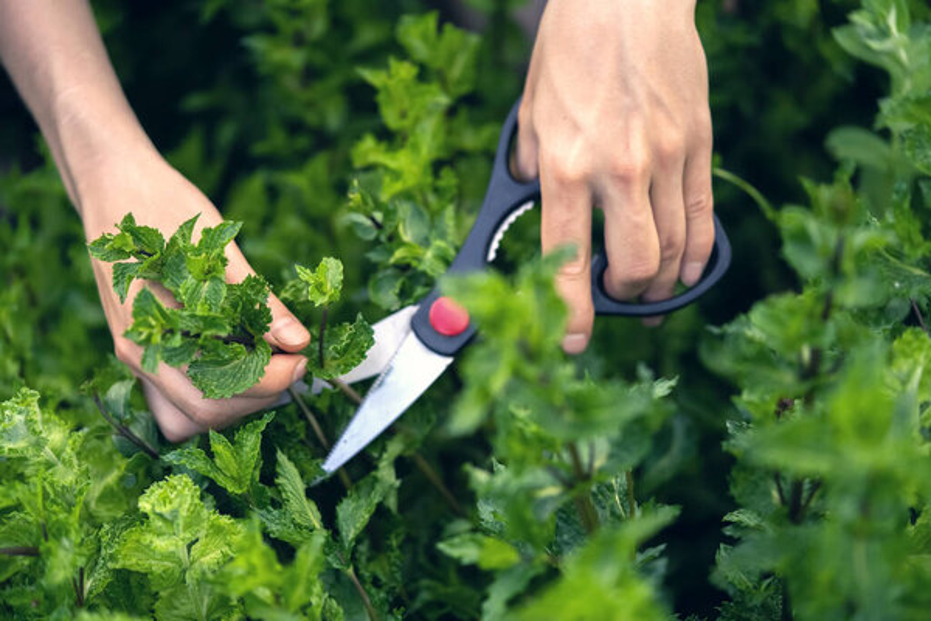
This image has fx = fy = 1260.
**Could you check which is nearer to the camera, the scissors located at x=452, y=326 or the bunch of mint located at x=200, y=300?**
bunch of mint

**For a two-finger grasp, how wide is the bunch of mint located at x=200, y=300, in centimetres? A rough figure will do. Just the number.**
8

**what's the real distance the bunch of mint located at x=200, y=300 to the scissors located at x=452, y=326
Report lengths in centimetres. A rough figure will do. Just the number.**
12

